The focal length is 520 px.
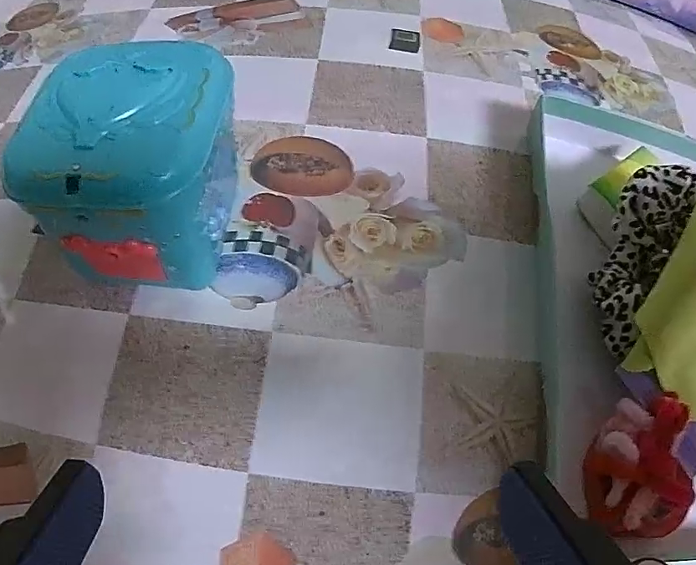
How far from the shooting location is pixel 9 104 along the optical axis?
0.935 feet

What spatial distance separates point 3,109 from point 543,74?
0.372 m

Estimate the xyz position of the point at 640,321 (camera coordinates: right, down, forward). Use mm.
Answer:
(114, 13, 176)

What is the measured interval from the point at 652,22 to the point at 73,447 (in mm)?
557

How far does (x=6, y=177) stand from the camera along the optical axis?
0.497 feet

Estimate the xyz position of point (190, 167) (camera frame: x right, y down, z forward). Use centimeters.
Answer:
(-5.0, -3.8, 15.9)

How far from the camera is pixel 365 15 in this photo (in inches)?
13.12

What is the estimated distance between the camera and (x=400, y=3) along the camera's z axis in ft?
1.127

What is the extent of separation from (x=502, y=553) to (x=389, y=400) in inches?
3.21

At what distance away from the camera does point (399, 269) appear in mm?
239

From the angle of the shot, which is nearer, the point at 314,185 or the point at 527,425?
the point at 527,425

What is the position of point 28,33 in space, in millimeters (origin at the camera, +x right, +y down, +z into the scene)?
(-253, -214, 327)

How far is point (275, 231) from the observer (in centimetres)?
24.6

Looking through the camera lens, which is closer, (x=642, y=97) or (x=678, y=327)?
(x=678, y=327)

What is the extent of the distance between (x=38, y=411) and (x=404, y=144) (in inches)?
9.07

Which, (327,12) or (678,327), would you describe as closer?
(678,327)

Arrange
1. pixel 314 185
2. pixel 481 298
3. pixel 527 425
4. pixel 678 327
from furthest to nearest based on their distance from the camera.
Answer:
pixel 314 185 → pixel 481 298 → pixel 527 425 → pixel 678 327

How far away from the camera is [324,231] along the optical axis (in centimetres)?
24.7

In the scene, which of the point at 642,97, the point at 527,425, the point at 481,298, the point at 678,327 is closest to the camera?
the point at 678,327

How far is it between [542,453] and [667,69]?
0.345 m

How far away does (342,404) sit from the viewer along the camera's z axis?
0.209 metres

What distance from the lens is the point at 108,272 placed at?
0.212 m

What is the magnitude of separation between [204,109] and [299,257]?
92mm
